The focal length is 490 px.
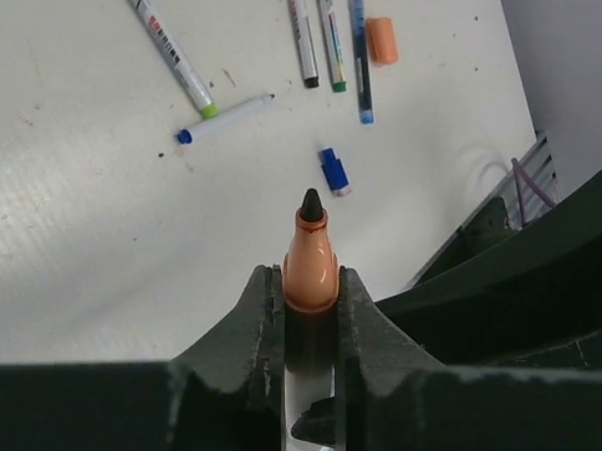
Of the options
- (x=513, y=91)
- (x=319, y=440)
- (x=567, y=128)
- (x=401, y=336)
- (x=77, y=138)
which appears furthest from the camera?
(x=567, y=128)

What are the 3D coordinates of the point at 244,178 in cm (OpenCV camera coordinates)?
(-3.9, -3.3, 34.1)

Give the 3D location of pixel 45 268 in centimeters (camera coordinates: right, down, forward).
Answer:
(-13.1, 2.2, 25.3)

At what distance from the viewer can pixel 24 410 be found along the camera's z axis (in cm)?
3.2

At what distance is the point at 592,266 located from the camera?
0.494 ft

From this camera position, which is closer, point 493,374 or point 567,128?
point 493,374

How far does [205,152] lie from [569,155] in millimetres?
629

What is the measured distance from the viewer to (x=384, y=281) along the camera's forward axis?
44.3 centimetres

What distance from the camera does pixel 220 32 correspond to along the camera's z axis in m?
0.332

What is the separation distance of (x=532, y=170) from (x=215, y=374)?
720mm

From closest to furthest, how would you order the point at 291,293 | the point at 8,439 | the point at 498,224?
1. the point at 8,439
2. the point at 291,293
3. the point at 498,224

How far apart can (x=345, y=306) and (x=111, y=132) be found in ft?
0.715

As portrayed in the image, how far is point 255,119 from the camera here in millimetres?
350

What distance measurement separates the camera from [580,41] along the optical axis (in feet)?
2.103

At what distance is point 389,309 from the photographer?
0.521 feet

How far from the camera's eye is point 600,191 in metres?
0.150

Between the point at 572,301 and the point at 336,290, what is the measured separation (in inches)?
3.61

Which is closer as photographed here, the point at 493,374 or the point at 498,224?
the point at 493,374

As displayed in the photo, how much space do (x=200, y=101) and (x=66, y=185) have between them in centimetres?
9.8

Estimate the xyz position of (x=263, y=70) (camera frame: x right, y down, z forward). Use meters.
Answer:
(-0.028, -0.114, 0.356)

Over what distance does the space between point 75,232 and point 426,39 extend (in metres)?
0.407

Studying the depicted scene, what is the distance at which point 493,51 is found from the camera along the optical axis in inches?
24.35

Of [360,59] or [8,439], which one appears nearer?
[8,439]
